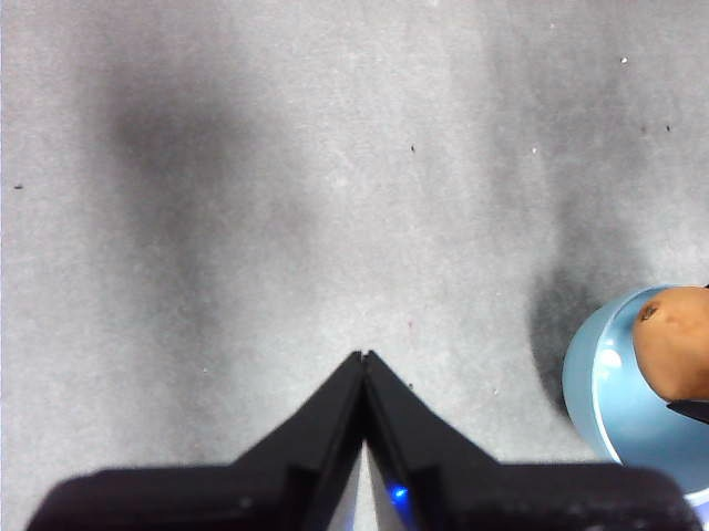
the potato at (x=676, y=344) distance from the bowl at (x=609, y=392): 3.5 inches
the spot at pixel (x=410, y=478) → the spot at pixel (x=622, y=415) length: 12.5 inches
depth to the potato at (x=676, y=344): 10.2 inches
